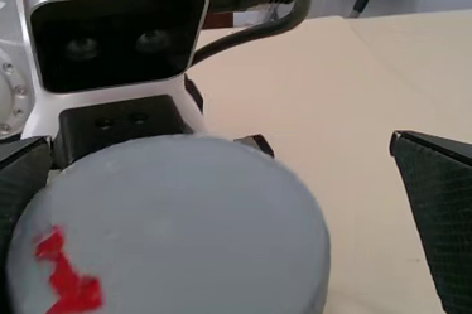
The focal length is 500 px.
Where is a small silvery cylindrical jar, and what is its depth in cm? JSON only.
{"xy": [172, 302], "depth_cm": 6.5}
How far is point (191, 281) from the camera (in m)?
0.07
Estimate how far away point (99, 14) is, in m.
0.12
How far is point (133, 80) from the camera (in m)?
0.14
